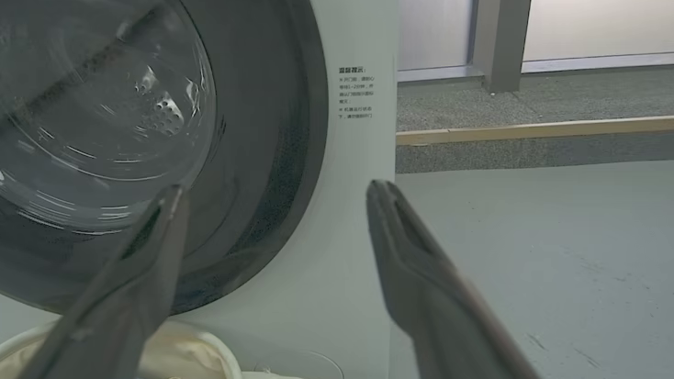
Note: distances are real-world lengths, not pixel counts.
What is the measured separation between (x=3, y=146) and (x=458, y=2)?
4.188ft

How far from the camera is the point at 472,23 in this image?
138.9 centimetres

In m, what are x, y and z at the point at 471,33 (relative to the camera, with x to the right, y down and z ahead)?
(0.414, -0.483, 1.406)

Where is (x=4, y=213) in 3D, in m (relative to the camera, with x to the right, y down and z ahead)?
(-0.346, 0.028, 0.432)

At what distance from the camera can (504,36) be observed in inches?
50.66

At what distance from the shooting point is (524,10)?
1.252m

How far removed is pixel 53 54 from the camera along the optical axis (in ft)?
1.289

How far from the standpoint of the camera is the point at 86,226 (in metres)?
0.455

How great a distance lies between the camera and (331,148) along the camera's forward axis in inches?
16.49

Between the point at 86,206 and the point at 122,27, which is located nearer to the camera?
the point at 122,27

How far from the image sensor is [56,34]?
0.381 meters

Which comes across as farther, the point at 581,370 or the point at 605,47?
the point at 605,47

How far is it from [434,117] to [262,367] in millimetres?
834

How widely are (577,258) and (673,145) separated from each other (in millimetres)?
516

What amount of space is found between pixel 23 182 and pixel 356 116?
1.215ft

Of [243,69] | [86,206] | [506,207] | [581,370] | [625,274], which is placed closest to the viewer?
[243,69]

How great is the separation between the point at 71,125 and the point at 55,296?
0.180 metres

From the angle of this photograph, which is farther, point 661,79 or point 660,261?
point 661,79

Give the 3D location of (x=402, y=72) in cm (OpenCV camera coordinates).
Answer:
(20.6, -37.2, 143.3)

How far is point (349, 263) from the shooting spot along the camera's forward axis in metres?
0.491

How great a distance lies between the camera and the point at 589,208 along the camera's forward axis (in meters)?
1.076

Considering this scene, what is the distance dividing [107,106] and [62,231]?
14.1 centimetres

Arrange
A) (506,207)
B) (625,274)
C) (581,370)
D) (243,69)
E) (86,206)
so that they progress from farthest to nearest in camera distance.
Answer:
(506,207) → (625,274) → (581,370) → (86,206) → (243,69)
